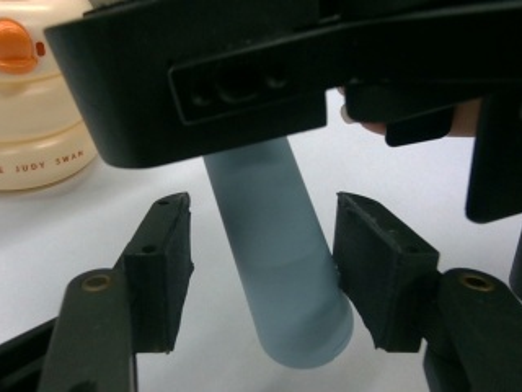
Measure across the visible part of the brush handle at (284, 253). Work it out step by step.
Actual span ≈ 2.6 cm
Opposite edges: (236, 269), (325, 241)
Span in pixels = sqrt((325 - 236)^2 + (269 - 241)^2) = 93 px
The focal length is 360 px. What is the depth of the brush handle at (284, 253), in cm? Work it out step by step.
Depth = focal length * actual span / span in pixels = 360 * 2.6 / 93 = 10.1 cm
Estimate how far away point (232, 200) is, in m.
0.09
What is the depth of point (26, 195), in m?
0.20
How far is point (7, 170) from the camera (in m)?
0.19
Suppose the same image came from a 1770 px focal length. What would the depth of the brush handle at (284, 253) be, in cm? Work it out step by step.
Depth = focal length * actual span / span in pixels = 1770 * 2.6 / 93 = 49.5 cm
